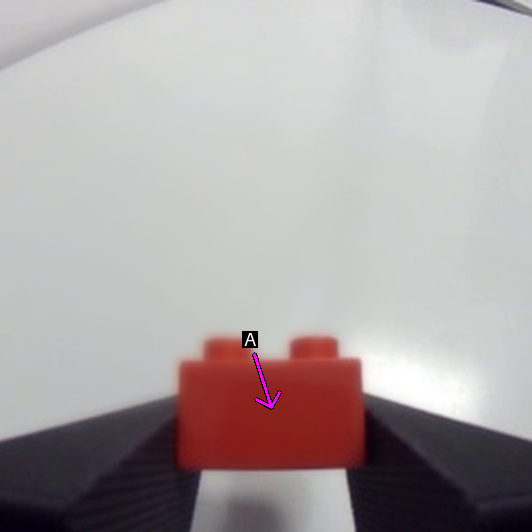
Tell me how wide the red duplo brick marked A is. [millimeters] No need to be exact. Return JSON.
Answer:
{"estimate_mm": 20}
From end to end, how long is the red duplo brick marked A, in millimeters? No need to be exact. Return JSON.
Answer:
{"estimate_mm": 34}
